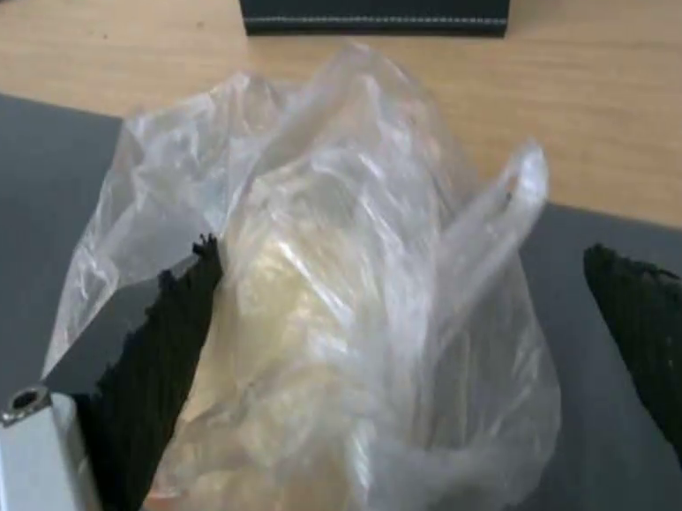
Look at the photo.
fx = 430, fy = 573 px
1. Which is the far one, point (x=580, y=283) or point (x=531, y=125)?
Point (x=531, y=125)
2. Which is farther from the spot the photo was taken from, point (x=16, y=144) or point (x=624, y=468)?
Point (x=16, y=144)
3. Can you tell how far point (x=602, y=5) is from the camera?
About 291 mm
4. Depth estimate for point (x=57, y=45), please.
About 378 mm
5. In this picture, how far from the camera is point (x=673, y=238)?
About 162 mm
6. I need the actual distance from point (x=531, y=125) to point (x=580, y=283), not the on-screen one.
About 87 mm
